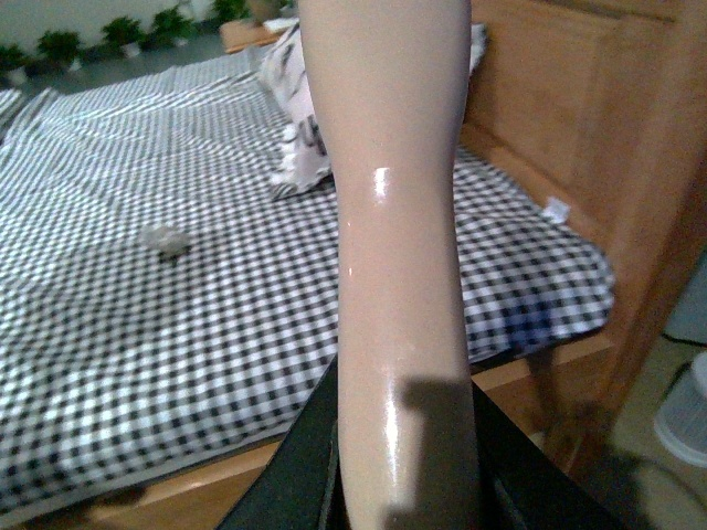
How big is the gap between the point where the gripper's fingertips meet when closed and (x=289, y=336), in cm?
42.1

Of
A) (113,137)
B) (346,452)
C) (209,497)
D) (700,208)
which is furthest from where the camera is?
(113,137)

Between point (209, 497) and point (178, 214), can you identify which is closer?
point (209, 497)

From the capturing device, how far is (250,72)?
129.8cm

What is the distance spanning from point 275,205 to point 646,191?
0.513 m

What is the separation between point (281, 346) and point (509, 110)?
0.481 metres

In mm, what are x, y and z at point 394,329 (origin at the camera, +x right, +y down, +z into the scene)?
(7, 10, 76)

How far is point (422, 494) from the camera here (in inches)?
2.63

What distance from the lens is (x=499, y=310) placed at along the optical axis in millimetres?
493

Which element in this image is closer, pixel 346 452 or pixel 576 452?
pixel 346 452

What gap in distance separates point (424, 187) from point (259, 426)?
45.2 cm

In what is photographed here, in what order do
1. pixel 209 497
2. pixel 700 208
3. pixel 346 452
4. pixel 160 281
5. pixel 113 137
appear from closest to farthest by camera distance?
pixel 346 452 < pixel 700 208 < pixel 209 497 < pixel 160 281 < pixel 113 137

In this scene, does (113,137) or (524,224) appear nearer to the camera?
(524,224)

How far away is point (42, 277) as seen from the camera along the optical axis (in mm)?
671

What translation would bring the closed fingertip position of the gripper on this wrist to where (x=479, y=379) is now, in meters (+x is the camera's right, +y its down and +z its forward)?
(0.145, 0.109, 0.429)

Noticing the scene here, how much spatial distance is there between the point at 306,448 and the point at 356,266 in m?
0.033

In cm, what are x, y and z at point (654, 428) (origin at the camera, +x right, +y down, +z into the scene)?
(60.5, 32.0, 87.5)

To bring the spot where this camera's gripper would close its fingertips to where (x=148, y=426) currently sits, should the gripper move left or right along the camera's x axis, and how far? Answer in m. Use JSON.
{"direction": "left", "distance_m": 0.223}

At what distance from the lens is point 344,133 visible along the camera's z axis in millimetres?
93

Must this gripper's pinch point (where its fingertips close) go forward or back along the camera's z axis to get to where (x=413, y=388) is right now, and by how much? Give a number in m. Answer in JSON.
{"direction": "back", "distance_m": 0.029}

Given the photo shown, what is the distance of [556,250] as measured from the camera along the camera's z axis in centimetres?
53.7

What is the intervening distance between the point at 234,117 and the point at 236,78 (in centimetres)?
29.2

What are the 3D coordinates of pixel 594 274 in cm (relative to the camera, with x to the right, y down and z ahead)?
(28.1, 0.5, 50.9)

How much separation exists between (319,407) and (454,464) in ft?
0.085

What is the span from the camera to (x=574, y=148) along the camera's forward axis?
53.8 centimetres

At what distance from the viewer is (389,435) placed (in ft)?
0.228

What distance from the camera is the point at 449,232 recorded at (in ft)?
0.280
